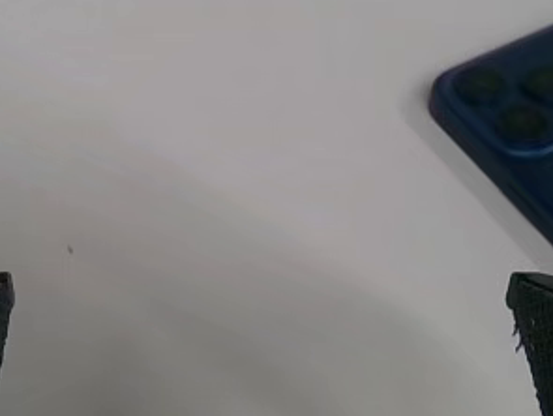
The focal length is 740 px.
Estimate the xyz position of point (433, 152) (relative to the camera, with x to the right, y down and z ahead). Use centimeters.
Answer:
(4.6, -1.6, 22.4)

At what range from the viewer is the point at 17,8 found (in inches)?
10.23

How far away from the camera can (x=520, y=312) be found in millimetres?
102

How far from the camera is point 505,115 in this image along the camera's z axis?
0.734ft

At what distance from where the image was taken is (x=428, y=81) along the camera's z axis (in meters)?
0.24

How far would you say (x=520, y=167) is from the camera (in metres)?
0.21

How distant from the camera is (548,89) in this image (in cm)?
22.9

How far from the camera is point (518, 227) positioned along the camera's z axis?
21.0 cm

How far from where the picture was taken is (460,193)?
216 mm

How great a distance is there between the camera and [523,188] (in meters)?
0.21
